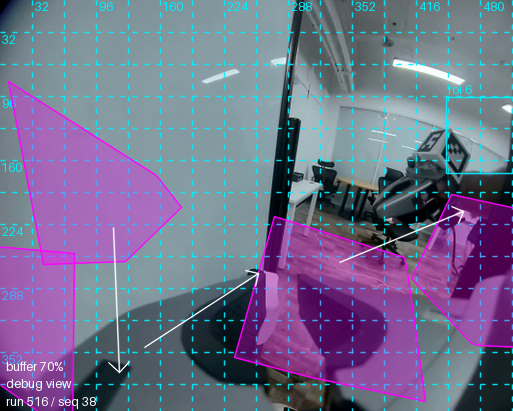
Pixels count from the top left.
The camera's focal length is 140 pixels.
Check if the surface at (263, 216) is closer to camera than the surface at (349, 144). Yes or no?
yes
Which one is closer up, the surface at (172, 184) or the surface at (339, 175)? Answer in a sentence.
Of the surface at (339, 175) and the surface at (172, 184), the one nearer the lens is the surface at (172, 184).
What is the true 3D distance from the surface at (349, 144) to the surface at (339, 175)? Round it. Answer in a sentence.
As the crow flies, the surface at (349, 144) to the surface at (339, 175) is 84 cm.
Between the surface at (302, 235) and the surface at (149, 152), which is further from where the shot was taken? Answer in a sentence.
From the camera's viewpoint, the farther of the surface at (149, 152) and the surface at (302, 235) is the surface at (302, 235).
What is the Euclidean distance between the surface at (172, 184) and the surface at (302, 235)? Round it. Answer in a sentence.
The surface at (172, 184) and the surface at (302, 235) sit about 213 cm from each other.
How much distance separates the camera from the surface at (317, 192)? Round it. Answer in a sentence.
Along the camera's viewing axis, the surface at (317, 192) is 178 cm out.
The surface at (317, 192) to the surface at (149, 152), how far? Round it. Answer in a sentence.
From the surface at (317, 192) to the surface at (149, 152) it is 191 cm.
